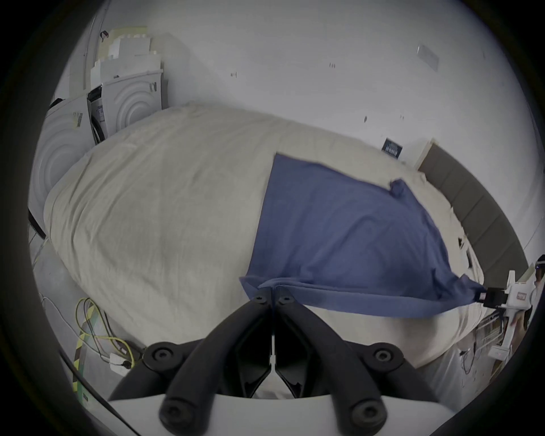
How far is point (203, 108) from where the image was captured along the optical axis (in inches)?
32.63

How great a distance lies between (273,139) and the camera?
1.854 ft

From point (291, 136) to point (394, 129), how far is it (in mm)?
896

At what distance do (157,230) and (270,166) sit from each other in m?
0.315

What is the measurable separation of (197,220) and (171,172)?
182 mm

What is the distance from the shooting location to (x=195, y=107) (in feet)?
2.715

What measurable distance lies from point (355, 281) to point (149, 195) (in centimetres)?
44.2

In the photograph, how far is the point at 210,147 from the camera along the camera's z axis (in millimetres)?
444

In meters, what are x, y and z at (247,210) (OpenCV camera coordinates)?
(-0.050, -0.016, 0.303)

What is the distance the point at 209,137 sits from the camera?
1.629ft

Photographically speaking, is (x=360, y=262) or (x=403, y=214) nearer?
(x=360, y=262)

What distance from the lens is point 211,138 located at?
0.487m

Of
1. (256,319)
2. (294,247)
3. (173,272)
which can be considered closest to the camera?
(256,319)

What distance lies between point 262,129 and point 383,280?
2.277ft

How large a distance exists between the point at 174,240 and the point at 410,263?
50.4 centimetres

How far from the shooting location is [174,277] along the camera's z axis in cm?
19.3

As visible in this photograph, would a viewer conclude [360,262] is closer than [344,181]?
Yes

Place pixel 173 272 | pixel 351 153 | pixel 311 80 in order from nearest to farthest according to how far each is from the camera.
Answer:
pixel 173 272 → pixel 351 153 → pixel 311 80

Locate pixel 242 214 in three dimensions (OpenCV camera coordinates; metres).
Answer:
(-0.057, -0.008, 0.294)

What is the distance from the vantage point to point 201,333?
0.507 feet

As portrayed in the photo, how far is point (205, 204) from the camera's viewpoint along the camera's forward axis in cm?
29.2

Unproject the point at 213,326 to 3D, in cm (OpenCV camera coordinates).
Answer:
(-7.6, 13.6, 16.5)

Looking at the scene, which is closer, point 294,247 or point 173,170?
point 294,247
